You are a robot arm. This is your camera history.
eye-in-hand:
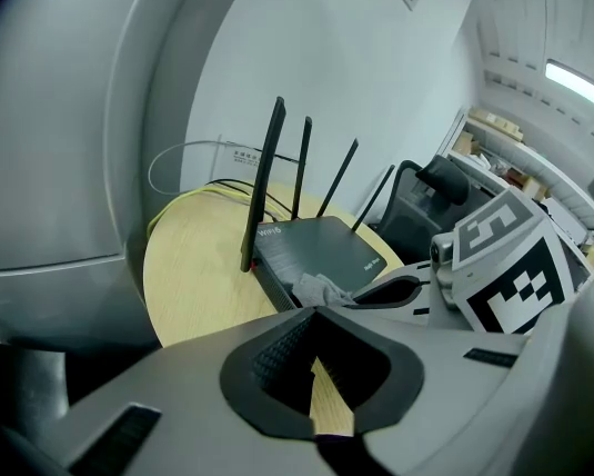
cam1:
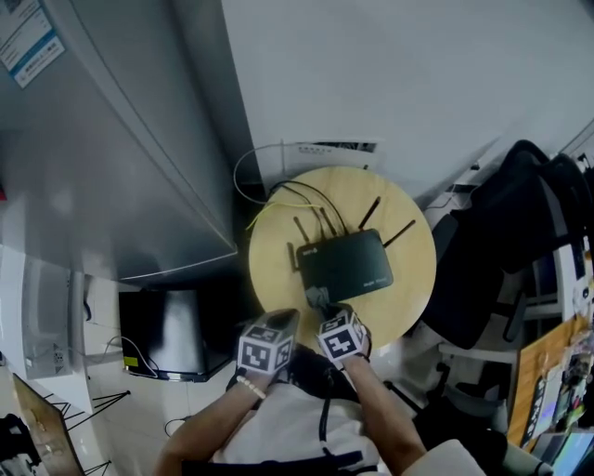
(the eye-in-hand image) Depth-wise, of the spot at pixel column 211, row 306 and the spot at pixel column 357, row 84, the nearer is the spot at pixel column 211, row 306.
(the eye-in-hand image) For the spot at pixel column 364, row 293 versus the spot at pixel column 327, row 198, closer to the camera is the spot at pixel column 364, row 293.
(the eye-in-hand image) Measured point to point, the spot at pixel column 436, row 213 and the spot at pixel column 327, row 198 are 86 cm apart.
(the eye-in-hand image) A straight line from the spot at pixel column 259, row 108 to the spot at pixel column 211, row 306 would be 49 cm long.
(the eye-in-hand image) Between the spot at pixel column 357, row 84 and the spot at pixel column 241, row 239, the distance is 64 cm.
